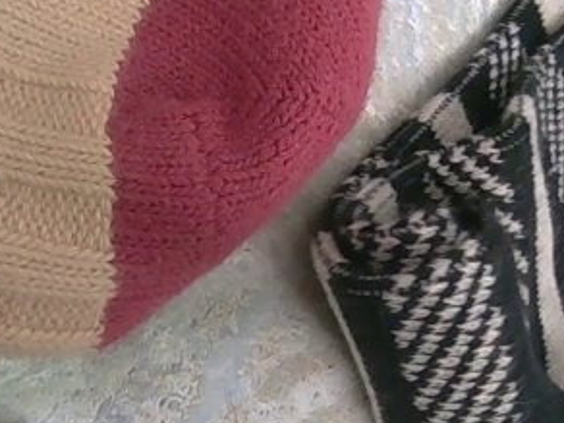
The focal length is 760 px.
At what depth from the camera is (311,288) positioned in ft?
0.43

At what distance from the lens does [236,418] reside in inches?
4.87

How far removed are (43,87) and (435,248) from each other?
0.210 ft

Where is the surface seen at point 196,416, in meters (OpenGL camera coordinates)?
(-0.013, -0.032, -0.119)

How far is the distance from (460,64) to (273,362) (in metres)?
0.07

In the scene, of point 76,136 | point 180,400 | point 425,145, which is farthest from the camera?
point 425,145

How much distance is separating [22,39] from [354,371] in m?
0.08

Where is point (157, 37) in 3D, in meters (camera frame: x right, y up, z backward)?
(-0.015, 0.020, -0.093)

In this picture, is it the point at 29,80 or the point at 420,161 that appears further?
the point at 420,161

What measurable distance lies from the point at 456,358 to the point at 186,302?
0.154 feet

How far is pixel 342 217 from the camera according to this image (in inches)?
5.02

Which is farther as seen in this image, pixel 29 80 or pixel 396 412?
pixel 396 412

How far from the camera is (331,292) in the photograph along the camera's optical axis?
0.13 metres

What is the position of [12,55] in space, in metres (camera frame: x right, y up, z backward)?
(-0.029, 0.017, -0.086)

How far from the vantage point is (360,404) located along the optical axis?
142mm

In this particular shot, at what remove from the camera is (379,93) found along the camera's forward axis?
138 mm

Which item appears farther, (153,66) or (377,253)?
(377,253)

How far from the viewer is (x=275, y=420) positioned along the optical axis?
0.13 meters

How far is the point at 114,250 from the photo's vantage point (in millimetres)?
85

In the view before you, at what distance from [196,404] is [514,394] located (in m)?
0.06

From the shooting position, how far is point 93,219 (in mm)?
84

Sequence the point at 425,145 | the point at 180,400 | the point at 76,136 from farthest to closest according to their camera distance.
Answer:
the point at 425,145
the point at 180,400
the point at 76,136
